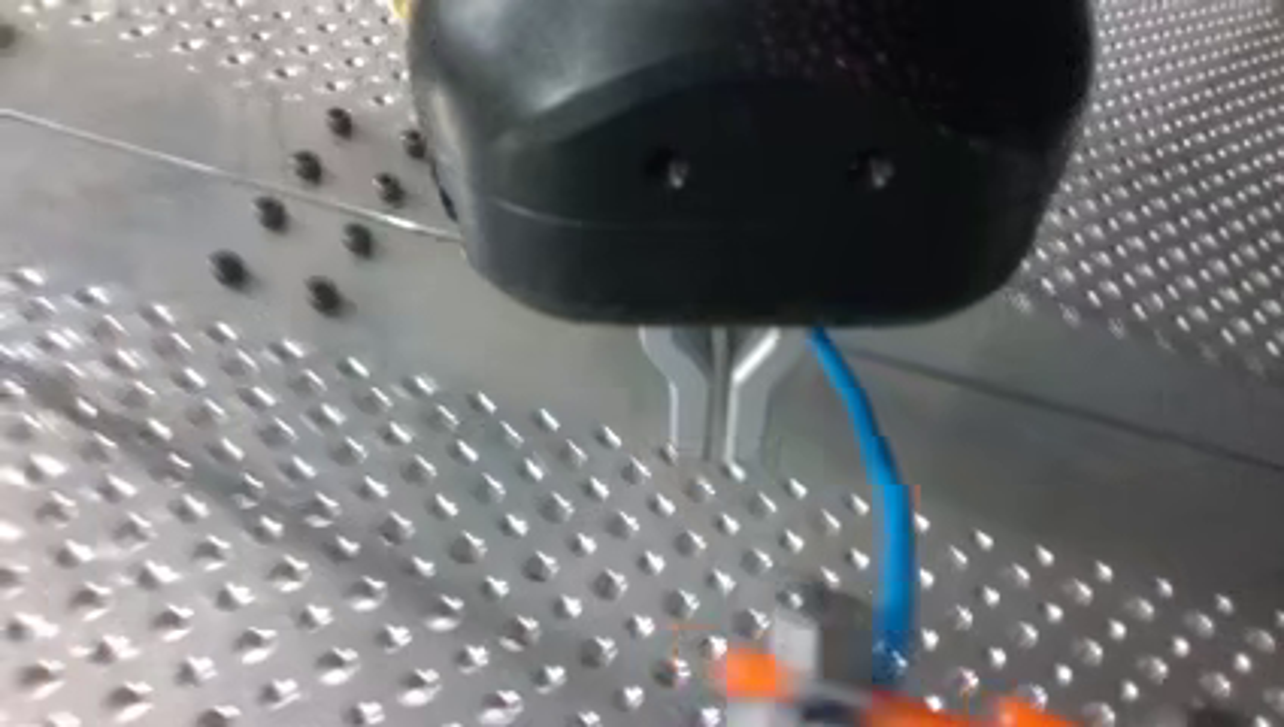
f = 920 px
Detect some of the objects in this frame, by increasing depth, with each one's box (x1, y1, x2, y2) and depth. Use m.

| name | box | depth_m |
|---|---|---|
| black screw | [209, 251, 251, 288] | 0.292 |
| black screw | [306, 276, 345, 318] | 0.294 |
| black screw | [254, 197, 288, 233] | 0.311 |
| black screw | [342, 221, 376, 261] | 0.315 |
| black screw | [291, 151, 324, 185] | 0.332 |
| black screw | [376, 173, 406, 206] | 0.335 |
| black screw | [327, 106, 354, 139] | 0.353 |
| black screw | [403, 130, 427, 158] | 0.355 |

